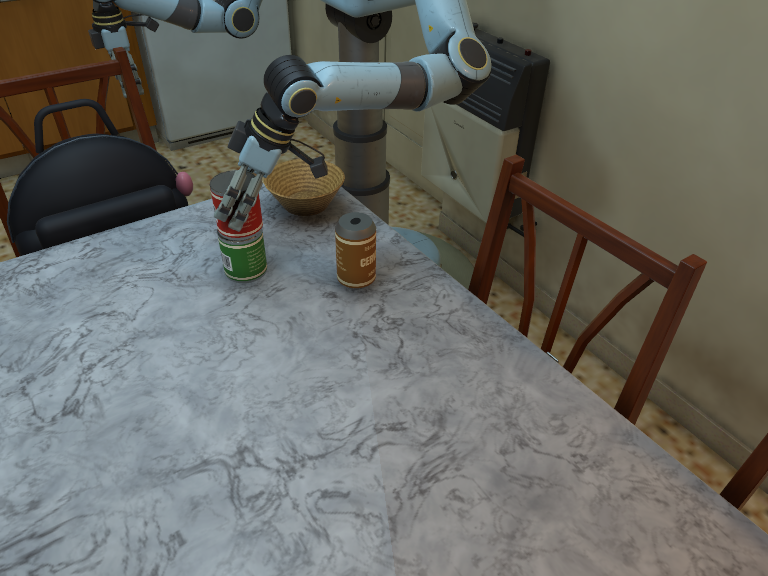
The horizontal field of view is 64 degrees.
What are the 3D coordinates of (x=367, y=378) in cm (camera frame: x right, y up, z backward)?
(-2.4, -13.1, -88.6)

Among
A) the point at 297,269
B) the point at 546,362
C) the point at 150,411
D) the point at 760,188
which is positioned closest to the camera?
the point at 150,411

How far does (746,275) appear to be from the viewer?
1.454 m

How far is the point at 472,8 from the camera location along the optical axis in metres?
1.937

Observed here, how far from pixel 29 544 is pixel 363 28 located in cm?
117.5

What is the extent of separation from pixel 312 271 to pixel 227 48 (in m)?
2.182

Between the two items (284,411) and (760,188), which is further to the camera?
(760,188)

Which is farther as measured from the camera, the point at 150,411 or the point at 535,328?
the point at 535,328

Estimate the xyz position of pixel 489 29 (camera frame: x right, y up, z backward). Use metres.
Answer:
(0.327, 0.802, -1.904)

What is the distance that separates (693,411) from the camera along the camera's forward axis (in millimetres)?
1711

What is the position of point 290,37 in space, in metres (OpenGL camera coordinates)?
(-0.477, 1.278, -3.130)

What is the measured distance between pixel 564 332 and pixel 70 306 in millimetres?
1544

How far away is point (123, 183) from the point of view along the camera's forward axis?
3.942ft

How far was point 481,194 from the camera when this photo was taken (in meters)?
1.972

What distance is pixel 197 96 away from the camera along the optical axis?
2915 millimetres

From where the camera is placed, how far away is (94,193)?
1.176 m

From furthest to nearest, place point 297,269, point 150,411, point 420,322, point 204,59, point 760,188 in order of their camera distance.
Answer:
point 204,59 > point 760,188 > point 297,269 > point 420,322 > point 150,411

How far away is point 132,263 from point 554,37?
1.282 metres

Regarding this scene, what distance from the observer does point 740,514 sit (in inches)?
28.70

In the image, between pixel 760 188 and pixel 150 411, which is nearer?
pixel 150 411

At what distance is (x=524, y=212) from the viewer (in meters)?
0.960

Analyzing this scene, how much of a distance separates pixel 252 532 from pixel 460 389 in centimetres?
33.9

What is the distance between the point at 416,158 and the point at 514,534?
218.3 centimetres
